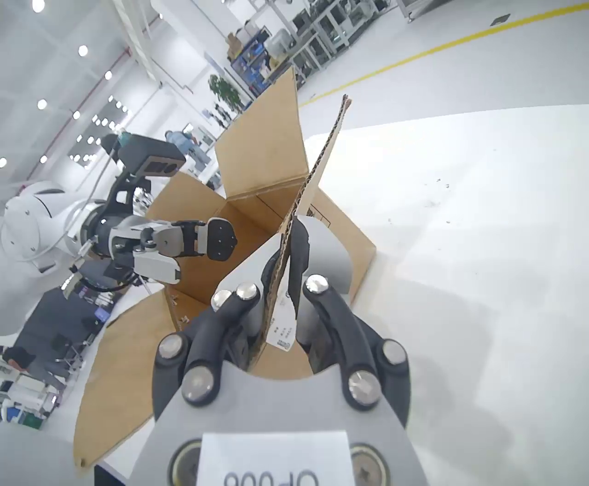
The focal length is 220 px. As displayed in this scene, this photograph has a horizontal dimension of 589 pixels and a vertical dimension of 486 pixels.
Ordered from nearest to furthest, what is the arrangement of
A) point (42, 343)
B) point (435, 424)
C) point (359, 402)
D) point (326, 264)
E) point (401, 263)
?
point (359, 402) → point (326, 264) → point (435, 424) → point (401, 263) → point (42, 343)

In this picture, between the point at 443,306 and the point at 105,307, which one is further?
the point at 105,307

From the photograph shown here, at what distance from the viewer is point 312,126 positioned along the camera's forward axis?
2.843m

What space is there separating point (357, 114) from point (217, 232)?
234.6 centimetres

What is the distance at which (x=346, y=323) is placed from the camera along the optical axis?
0.233 ft

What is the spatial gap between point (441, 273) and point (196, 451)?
0.936ft

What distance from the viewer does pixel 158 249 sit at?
25.4 centimetres

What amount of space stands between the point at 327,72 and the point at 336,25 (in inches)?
32.55

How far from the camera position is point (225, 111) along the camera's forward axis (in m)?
5.465

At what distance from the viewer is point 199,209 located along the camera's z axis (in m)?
0.356

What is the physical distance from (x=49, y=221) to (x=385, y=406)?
36.0 cm

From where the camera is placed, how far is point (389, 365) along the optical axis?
0.065 metres

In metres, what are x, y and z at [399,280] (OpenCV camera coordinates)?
(0.150, 0.055, 0.280)

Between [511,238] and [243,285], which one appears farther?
[511,238]

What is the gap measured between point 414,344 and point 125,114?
7.411 meters

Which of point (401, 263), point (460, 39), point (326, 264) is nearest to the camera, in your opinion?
point (326, 264)

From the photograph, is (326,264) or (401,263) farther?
(401,263)

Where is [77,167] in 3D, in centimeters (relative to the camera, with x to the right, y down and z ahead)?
(-506.8, -176.9, 525.6)

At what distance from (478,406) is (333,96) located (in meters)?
3.457

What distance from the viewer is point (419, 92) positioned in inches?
61.94

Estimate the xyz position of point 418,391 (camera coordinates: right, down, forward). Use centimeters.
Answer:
(13.2, 14.8, 20.3)

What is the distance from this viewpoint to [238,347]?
0.245 feet

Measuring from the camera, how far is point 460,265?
237mm
